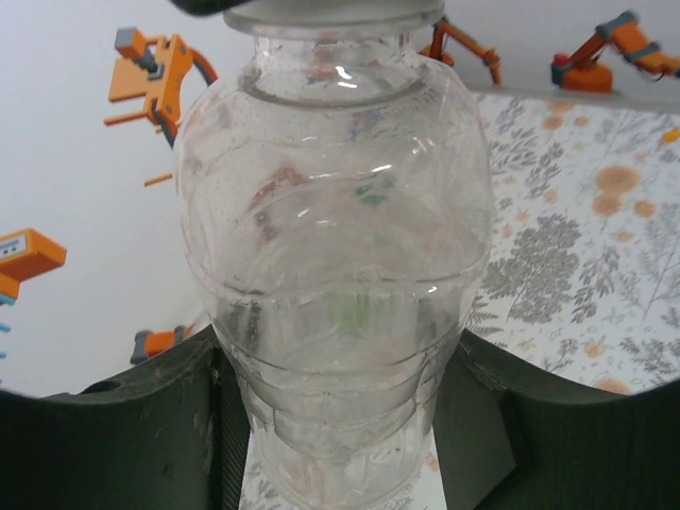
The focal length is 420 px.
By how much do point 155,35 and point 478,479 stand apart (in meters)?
0.652

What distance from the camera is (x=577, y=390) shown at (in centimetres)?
7.3

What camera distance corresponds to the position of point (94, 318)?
63.6 centimetres

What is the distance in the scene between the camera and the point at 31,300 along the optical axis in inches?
22.48

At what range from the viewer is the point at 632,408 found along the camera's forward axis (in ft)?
0.145

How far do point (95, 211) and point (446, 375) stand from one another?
0.615 metres

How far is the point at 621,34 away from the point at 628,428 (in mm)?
723

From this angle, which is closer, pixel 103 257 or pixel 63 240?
pixel 63 240

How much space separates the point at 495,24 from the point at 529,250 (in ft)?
1.342

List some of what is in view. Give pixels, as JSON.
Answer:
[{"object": "bottle", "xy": [335, 235]}]

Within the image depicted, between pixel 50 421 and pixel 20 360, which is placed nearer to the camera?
pixel 50 421

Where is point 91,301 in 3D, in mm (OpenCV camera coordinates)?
(-369, 69, 625)

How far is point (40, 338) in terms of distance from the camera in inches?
23.40

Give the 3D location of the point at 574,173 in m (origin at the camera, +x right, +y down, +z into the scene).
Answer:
(0.321, -0.111, 0.556)

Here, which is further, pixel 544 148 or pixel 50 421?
pixel 544 148

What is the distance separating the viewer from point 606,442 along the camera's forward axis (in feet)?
0.159

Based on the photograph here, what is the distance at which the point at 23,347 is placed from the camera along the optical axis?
58.3 centimetres

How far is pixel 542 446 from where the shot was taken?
62mm
